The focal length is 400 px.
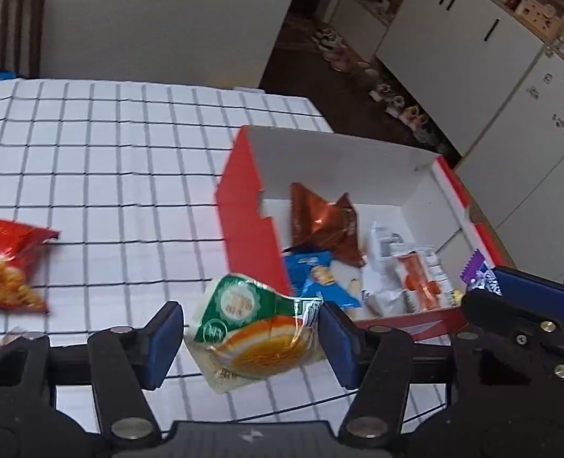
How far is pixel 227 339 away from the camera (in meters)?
0.13

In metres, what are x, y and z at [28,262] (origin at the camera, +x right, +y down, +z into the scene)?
(-0.212, 0.030, 0.287)

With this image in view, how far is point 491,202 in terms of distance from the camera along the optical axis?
186.1 cm

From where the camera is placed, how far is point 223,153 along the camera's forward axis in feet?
1.68

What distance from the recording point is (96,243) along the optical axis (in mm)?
368

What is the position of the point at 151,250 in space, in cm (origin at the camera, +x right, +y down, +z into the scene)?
(-13.0, 2.3, 38.7)

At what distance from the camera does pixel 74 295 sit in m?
0.33

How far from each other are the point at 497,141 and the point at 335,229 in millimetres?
1765

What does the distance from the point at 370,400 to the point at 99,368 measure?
5.7cm

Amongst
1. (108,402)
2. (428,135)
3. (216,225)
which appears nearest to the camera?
(108,402)

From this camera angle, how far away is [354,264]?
463mm

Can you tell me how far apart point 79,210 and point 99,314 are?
12.1cm

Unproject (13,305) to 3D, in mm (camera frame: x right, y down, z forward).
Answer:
(-222, 66, 276)

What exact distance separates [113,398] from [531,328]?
0.553ft

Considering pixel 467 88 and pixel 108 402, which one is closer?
pixel 108 402

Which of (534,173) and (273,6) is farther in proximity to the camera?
(534,173)

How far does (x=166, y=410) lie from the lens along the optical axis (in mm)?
299

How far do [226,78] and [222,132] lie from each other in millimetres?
936

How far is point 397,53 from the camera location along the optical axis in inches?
91.04

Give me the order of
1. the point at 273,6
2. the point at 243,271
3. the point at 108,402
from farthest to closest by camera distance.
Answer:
the point at 273,6 → the point at 243,271 → the point at 108,402

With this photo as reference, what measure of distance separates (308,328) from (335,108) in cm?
222.4

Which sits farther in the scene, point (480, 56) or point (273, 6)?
point (480, 56)

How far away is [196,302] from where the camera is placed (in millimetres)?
372
